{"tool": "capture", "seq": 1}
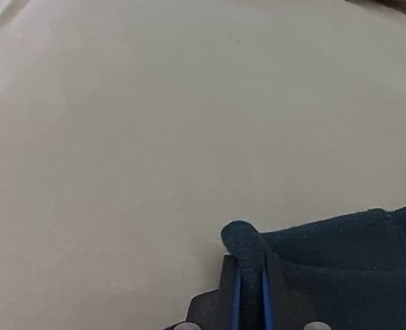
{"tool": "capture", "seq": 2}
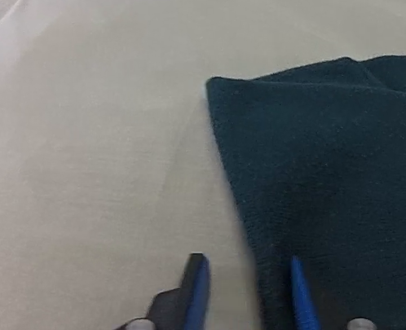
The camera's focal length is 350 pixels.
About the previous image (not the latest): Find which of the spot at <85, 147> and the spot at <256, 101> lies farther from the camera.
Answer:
The spot at <256, 101>
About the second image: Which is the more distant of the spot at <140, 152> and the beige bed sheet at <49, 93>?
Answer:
The beige bed sheet at <49, 93>
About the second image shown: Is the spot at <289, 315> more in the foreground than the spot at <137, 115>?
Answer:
Yes
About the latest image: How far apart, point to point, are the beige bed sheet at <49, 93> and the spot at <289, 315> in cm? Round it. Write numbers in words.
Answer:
Twenty centimetres
